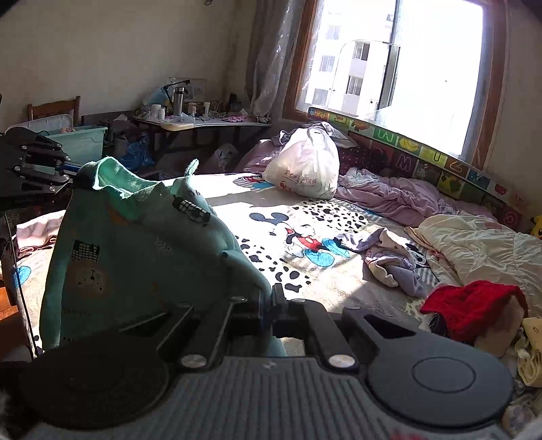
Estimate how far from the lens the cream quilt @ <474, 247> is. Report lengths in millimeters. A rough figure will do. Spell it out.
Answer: seven hundred two millimetres
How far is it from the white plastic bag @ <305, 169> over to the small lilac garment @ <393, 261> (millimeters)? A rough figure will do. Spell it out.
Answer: six hundred twenty-eight millimetres
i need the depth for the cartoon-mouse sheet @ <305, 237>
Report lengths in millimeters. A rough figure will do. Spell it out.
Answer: eight hundred seventy-three millimetres
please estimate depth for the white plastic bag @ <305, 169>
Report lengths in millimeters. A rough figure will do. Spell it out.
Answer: one thousand one hundred seventy-five millimetres
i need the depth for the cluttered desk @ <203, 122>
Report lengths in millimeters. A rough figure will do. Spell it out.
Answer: one thousand five hundred forty-nine millimetres
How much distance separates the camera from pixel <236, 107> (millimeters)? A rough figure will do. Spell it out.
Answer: two thousand twenty-five millimetres
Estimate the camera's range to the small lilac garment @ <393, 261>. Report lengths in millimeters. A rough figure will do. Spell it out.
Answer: seven hundred thirty-three millimetres
